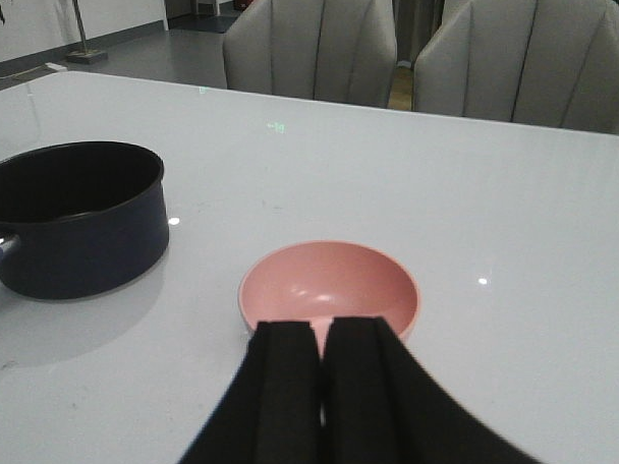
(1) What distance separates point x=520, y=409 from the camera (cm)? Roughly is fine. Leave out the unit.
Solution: 35
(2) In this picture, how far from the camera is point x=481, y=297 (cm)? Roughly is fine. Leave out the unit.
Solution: 45
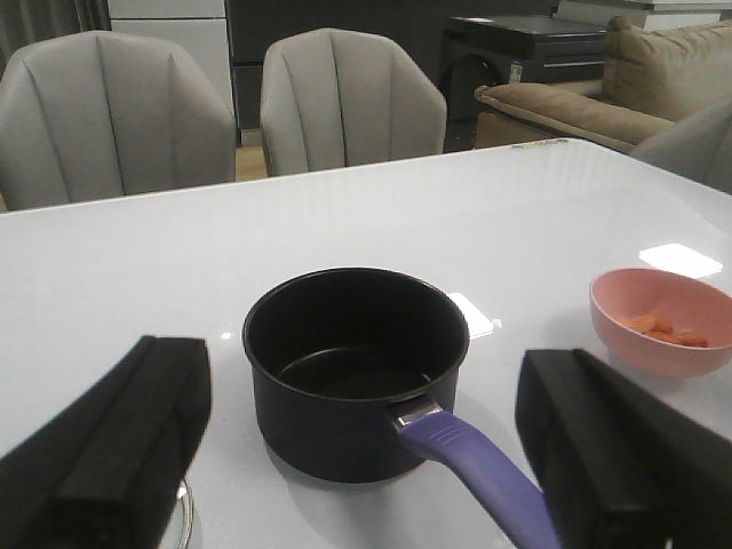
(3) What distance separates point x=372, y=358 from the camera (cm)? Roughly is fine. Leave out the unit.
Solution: 52
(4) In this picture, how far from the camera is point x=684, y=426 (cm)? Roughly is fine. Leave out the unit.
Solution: 8
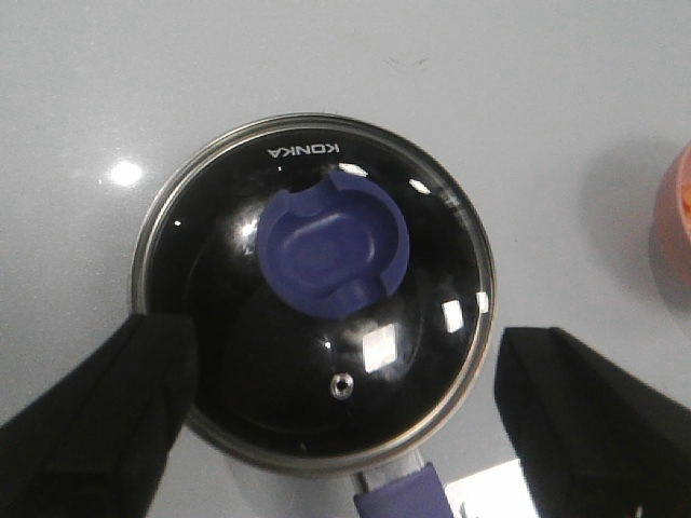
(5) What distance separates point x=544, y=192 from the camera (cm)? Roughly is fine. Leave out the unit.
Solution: 38
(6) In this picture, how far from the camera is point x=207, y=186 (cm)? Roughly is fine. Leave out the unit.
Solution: 26
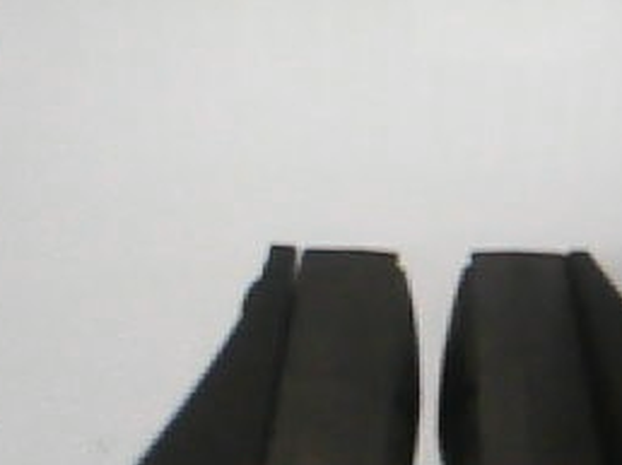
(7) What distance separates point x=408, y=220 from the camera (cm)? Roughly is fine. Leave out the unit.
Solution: 53
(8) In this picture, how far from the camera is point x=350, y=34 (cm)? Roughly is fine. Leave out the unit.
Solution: 73
